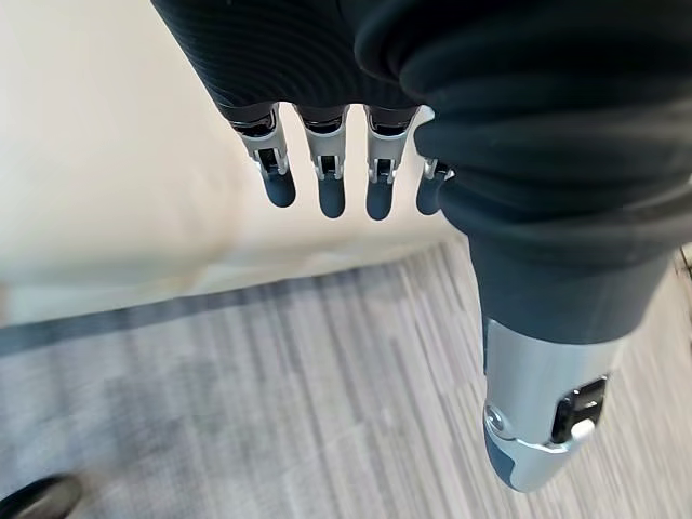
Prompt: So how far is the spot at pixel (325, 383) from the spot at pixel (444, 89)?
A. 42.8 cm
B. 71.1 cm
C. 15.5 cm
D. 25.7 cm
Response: B

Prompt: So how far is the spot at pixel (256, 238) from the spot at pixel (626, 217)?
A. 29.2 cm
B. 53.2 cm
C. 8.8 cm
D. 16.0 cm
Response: A

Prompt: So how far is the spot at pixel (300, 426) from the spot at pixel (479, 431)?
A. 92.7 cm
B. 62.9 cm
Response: B

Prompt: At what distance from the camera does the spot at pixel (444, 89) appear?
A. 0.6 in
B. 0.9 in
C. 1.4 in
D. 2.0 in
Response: D

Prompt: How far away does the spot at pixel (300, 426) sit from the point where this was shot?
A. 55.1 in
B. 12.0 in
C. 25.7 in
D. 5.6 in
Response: C

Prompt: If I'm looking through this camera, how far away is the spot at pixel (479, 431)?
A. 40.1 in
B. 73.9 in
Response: A

